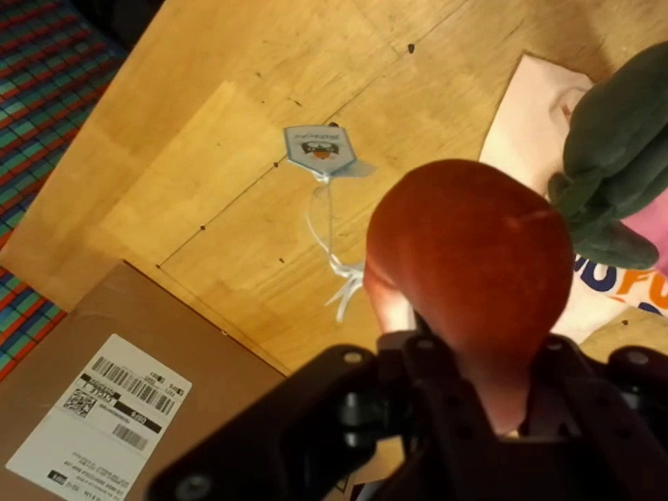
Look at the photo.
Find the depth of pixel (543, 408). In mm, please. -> 113
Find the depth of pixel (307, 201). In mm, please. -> 473
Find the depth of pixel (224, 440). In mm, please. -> 94
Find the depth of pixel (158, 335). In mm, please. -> 585
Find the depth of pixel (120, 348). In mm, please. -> 550
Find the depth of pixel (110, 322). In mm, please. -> 559
